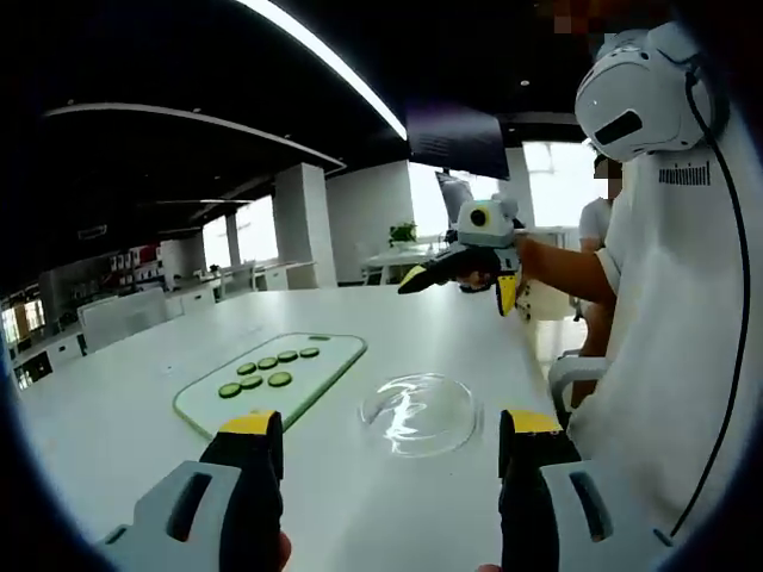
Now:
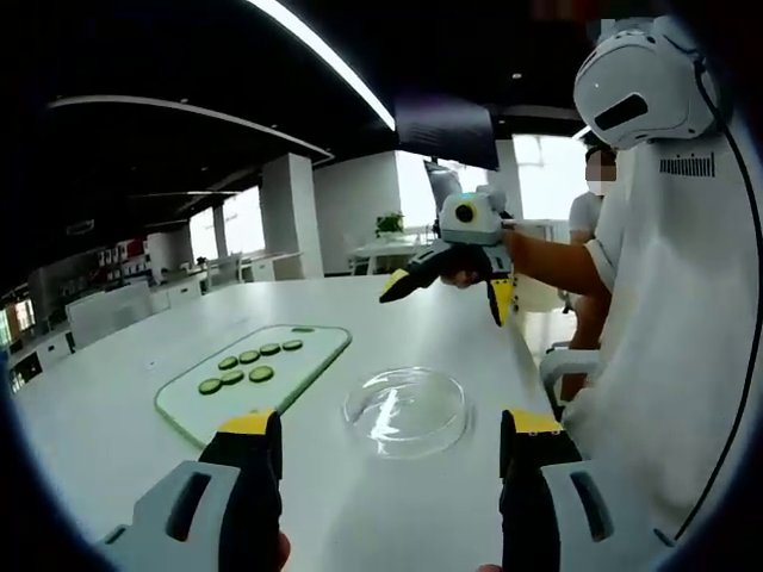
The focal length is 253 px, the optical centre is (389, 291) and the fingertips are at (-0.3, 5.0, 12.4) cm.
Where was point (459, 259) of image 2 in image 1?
[473, 261]
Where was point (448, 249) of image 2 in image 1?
[464, 251]
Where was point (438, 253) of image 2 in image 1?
[454, 253]
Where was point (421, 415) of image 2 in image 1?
[433, 417]
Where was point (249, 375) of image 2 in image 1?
[268, 381]
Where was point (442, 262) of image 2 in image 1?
[457, 263]
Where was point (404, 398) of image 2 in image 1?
[416, 403]
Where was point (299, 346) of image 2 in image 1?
[316, 353]
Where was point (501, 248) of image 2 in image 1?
[512, 250]
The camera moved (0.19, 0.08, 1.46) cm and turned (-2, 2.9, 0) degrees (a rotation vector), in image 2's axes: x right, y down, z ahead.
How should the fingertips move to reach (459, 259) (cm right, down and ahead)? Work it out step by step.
Match in image 1: (473, 261)
Lens distortion: small
Without the rotation = (473, 261) rotated by (2, -2.9, 0) degrees = (459, 253)
Parallax in y = 253 − 259 = -6 px, too small to triangulate
Estimated depth ≈ 32.6 cm
Right of the camera ≈ 9.4 cm
Down from the camera ≈ -4.2 cm
Offset = (right, down, depth) − fingertips = (9.4, -4.2, 32.6) − (-0.3, 5.0, 12.4) = (9.7, -9.2, 20.2) cm
Between the fingers? no
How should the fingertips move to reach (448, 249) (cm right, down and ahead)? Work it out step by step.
Match in image 1: (464, 251)
Lens distortion: small
Without the rotation = (464, 251) rotated by (2, -2.9, 0) degrees = (451, 243)
Parallax in y = 243 − 249 = -6 px, too small to triangulate
Estimated depth ≈ 32.0 cm
Right of the camera ≈ 7.8 cm
Down from the camera ≈ -5.4 cm
Offset = (right, down, depth) − fingertips = (7.8, -5.4, 32.0) − (-0.3, 5.0, 12.4) = (8.1, -10.4, 19.6) cm
Between the fingers? no
